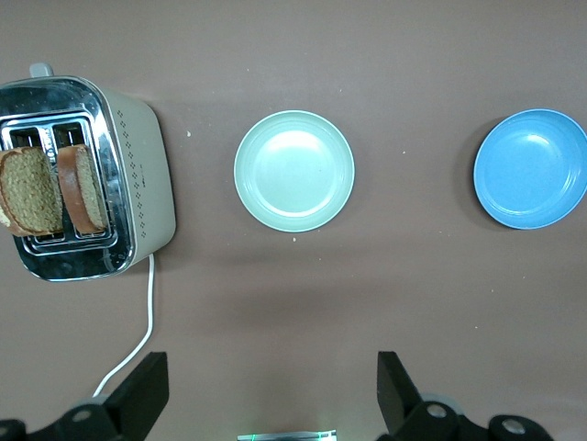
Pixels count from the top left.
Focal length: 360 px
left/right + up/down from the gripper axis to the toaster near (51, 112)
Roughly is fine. left: 28 cm / up: 17 cm
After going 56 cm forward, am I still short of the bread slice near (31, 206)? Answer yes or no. no
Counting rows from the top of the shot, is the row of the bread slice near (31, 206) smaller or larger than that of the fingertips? smaller
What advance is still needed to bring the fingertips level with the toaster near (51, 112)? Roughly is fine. roughly 27 cm
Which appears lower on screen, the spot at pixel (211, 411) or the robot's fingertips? the spot at pixel (211, 411)
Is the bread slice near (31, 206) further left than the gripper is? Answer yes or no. yes
